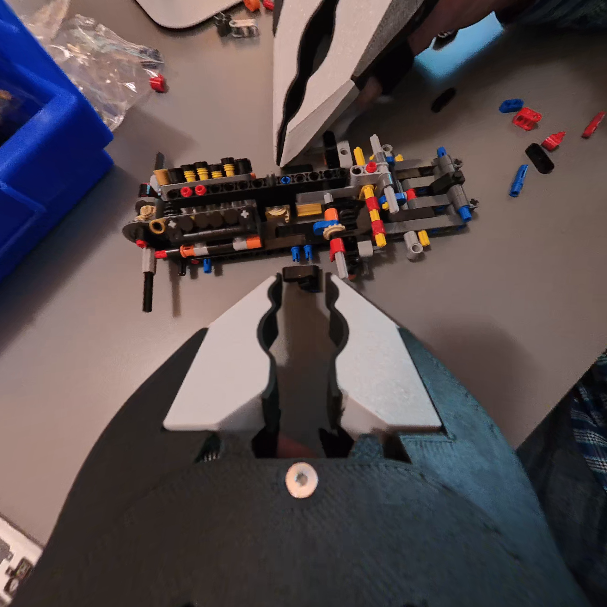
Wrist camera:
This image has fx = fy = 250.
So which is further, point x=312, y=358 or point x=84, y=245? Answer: The farther one is point x=84, y=245.
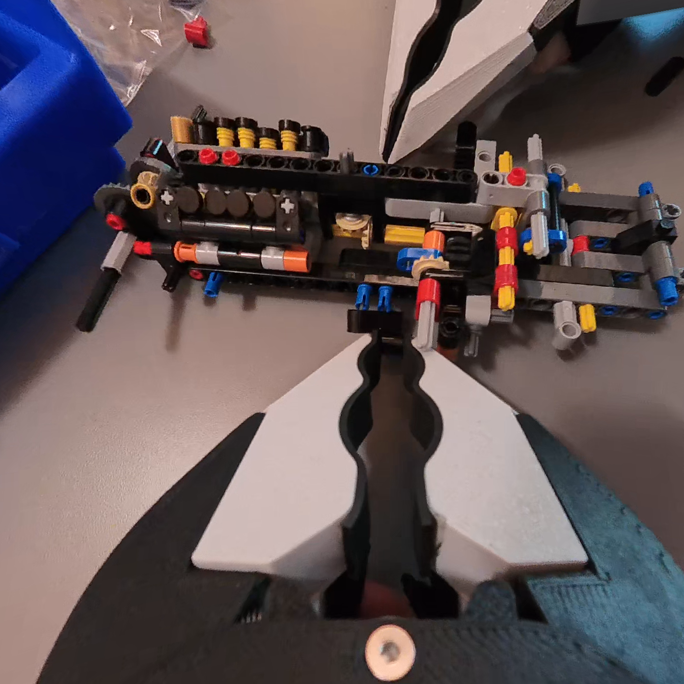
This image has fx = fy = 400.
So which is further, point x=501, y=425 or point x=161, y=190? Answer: The farther one is point x=161, y=190.
